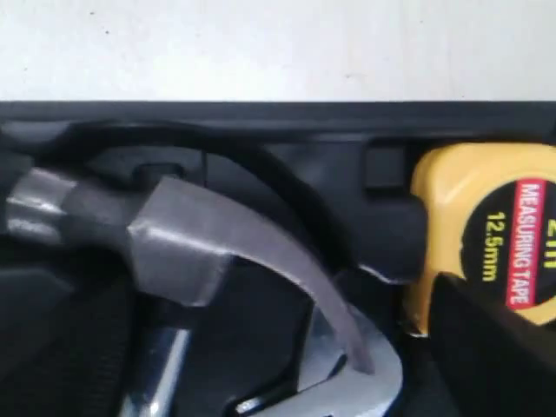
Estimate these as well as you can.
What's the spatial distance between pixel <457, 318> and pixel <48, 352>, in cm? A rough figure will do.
Around 9 cm
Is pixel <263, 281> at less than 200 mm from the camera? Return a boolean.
True
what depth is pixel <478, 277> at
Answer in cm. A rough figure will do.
Around 13 cm
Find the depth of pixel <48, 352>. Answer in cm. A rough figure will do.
Around 8 cm
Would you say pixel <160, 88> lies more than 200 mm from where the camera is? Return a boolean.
False
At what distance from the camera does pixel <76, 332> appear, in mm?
Around 88 mm
